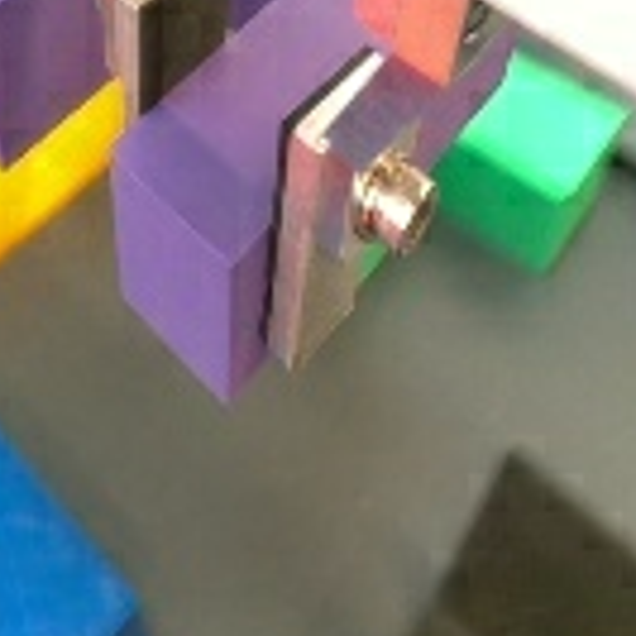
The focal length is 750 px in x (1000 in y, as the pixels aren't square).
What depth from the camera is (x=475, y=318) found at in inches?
11.44

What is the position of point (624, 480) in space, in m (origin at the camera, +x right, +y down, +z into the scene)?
(0.097, 0.040, 0.259)

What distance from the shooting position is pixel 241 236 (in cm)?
13.3

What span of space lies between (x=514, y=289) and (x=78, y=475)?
0.17 meters

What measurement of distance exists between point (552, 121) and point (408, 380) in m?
0.09

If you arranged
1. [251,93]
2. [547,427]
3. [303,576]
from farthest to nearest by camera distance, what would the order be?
[547,427] → [303,576] → [251,93]

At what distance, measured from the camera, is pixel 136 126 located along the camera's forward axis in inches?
5.64

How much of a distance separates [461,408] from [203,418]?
0.09m

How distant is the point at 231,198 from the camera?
0.451 feet

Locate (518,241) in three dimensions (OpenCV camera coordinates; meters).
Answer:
(0.074, -0.021, 0.302)

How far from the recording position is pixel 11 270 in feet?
0.94

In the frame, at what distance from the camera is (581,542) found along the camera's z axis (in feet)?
0.68

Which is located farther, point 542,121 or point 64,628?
point 542,121

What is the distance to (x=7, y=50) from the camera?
0.548 ft

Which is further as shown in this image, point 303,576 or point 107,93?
point 107,93

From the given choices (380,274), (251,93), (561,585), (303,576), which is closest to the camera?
(251,93)

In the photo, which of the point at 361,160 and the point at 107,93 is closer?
the point at 361,160

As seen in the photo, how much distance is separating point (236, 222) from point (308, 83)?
3.3 centimetres

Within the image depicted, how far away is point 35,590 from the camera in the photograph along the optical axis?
0.19 meters

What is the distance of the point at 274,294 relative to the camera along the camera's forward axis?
14.2 centimetres

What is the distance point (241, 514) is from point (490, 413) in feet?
0.30

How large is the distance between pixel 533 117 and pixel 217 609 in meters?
0.18

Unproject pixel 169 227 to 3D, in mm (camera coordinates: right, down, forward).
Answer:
(-27, -13, 137)
